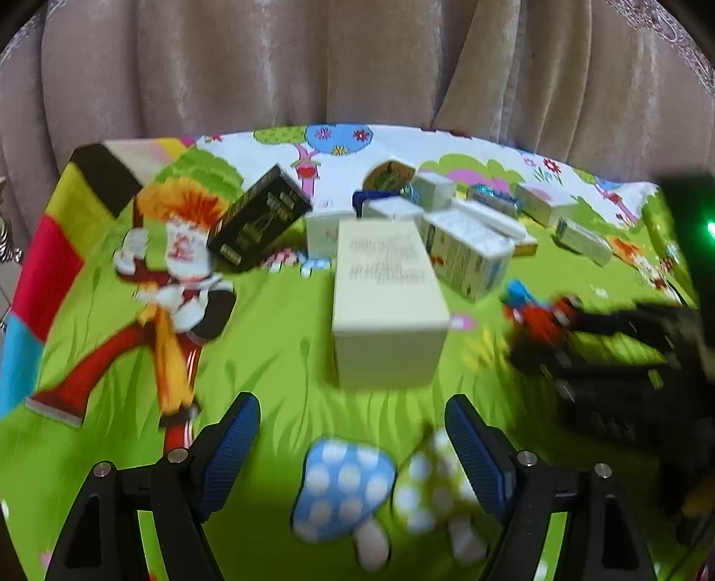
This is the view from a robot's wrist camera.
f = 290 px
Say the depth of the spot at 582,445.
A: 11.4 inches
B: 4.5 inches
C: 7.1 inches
B
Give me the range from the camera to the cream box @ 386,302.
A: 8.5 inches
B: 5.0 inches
B
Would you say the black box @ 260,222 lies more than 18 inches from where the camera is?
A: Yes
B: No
B
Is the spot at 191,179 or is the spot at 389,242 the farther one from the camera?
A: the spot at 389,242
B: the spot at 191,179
B
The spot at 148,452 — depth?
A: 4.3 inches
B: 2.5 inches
A
